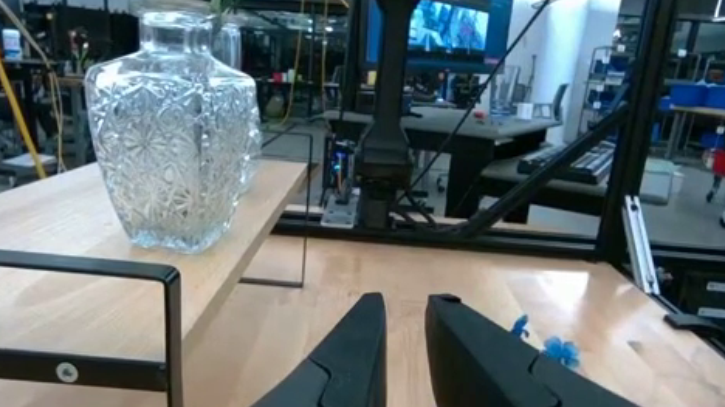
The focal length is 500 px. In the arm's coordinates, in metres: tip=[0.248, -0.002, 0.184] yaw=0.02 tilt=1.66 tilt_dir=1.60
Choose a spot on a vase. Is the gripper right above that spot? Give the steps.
Vase: at (171, 99)
Going straight down, the gripper lands: below the picture
Offset right in the picture ≈ -0.105 m
Offset up in the picture ≈ 0.151 m
Picture right, in the arm's axes = (cos(yaw), sin(yaw)) = (cos(0.02), sin(0.02)) = (1.000, 0.020)
Picture up, in the arm's axes = (-sin(yaw), cos(yaw)) = (-0.020, 1.000)
Move = offset right · picture right + offset up · picture up = -0.105 · (1.000, 0.020) + 0.151 · (-0.020, 1.000) = (-0.108, 0.149) m
New position = tip + move = (0.248, -0.002) + (-0.108, 0.149) = (0.140, 0.147) m
Distance to move = √((-0.108)² + 0.149²) = 0.184 m
Lined up (within 0.02 m)? 0.184 ≥ 0.02, so no
